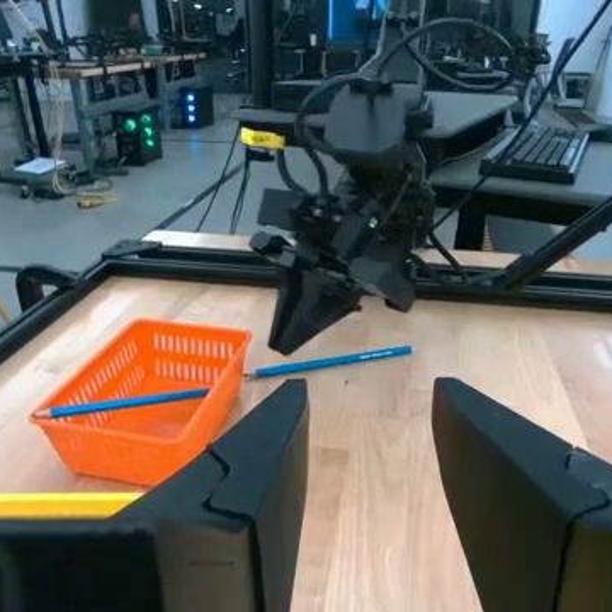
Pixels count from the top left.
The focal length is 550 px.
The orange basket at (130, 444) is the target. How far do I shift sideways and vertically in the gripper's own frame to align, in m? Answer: 0.141 metres to the left; 0.152 metres down
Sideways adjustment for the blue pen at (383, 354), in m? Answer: 0.046 metres to the right
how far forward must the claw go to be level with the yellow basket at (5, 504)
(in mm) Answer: 155 millimetres
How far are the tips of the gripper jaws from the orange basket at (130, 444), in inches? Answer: 11.7 inches
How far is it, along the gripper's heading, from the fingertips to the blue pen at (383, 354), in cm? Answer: 40.6 centimetres
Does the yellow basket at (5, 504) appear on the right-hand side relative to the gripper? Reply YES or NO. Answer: NO
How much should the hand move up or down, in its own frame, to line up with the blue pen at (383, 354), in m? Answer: 0.174 metres down
